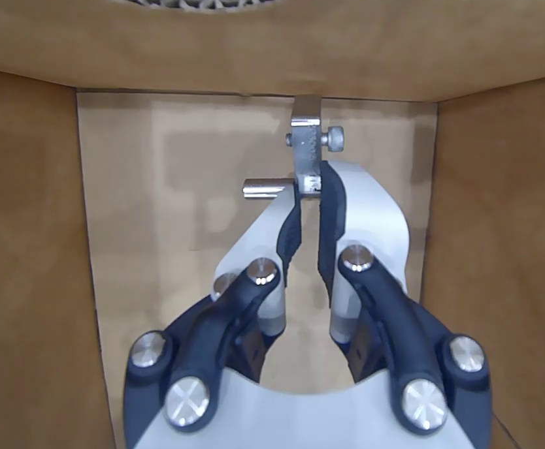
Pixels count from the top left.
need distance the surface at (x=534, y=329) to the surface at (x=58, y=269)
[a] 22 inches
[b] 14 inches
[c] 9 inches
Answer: [c] 9 inches
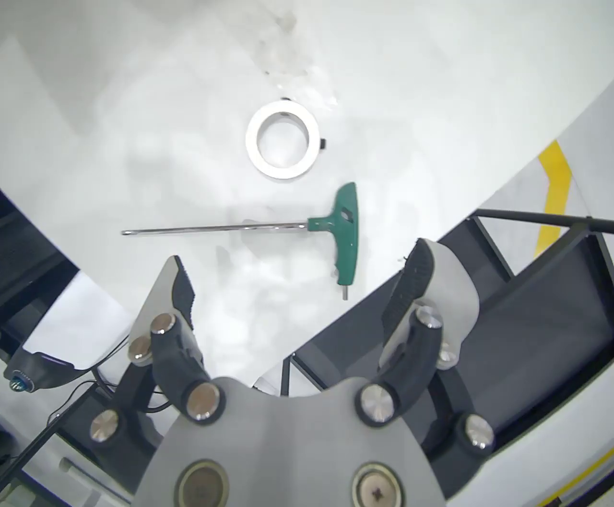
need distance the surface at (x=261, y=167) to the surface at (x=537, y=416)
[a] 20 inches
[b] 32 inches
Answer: [b] 32 inches
